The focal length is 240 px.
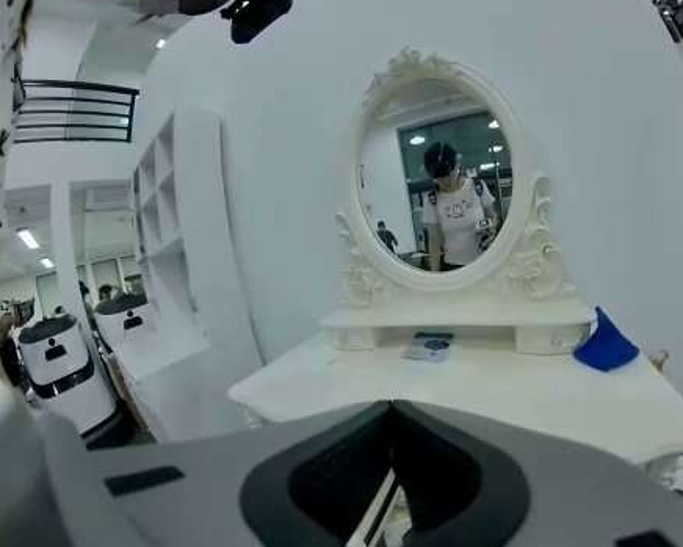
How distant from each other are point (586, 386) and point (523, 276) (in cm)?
30.7

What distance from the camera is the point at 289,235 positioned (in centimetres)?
94.2

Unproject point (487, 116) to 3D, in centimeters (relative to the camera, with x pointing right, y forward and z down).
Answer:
(36.6, 48.3, -42.5)

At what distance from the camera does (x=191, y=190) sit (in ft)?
3.338

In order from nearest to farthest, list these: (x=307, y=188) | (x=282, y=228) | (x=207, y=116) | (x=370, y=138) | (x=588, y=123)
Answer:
(x=588, y=123)
(x=370, y=138)
(x=307, y=188)
(x=282, y=228)
(x=207, y=116)

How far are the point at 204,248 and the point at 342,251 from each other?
691mm

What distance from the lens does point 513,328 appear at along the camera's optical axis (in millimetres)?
498

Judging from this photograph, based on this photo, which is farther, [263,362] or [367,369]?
[263,362]

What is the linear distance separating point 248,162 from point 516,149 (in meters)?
1.048

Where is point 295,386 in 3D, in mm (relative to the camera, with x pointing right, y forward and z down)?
(-120, 553, 273)

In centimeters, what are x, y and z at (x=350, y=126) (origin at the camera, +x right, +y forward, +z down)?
(1.2, 68.2, -46.2)

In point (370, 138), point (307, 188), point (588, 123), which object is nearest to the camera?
point (588, 123)

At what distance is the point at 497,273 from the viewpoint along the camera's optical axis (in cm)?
53.0

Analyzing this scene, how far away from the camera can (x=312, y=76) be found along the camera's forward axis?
752mm

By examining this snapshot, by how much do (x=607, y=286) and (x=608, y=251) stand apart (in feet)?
0.296

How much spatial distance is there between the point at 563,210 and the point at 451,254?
0.318 meters

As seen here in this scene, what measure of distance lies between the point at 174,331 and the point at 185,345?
421 mm

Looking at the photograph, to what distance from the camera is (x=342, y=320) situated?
71.6cm

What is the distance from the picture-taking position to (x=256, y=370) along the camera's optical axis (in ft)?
3.968

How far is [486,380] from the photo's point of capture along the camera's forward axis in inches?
15.51

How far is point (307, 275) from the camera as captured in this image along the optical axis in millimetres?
922

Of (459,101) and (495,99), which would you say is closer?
(495,99)
